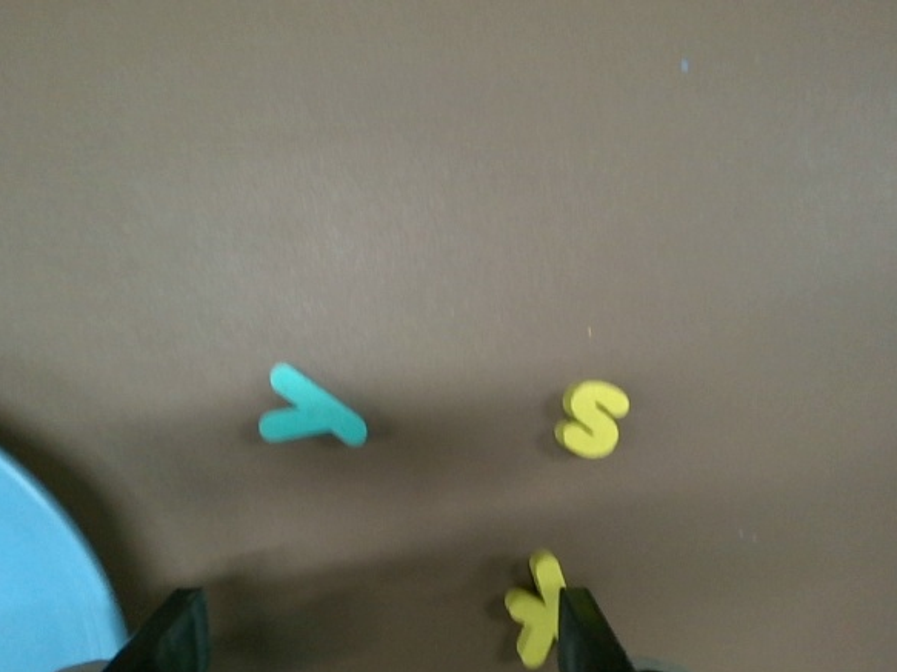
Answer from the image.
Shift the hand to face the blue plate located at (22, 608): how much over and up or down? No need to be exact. left: 0.11 m / down: 0.01 m
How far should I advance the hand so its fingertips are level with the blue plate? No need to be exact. 0.01 m
